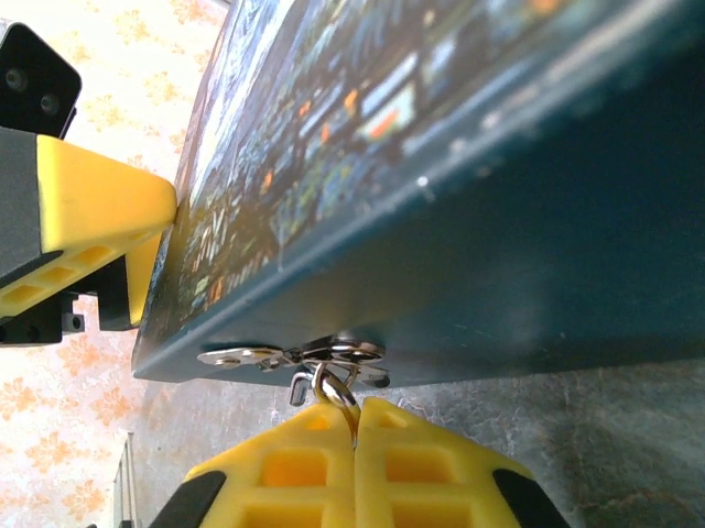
Depth to the metal clasp seen at (318, 353), please.
Its depth is about 9.2 cm.
How far off is the spot at pixel (95, 102) from the metal clasp seen at (318, 353)?
My estimate is 71.0 cm.
Depth check: is the spot at pixel (95, 102) in front of the spot at pixel (144, 175) from the camera's point of view?
no
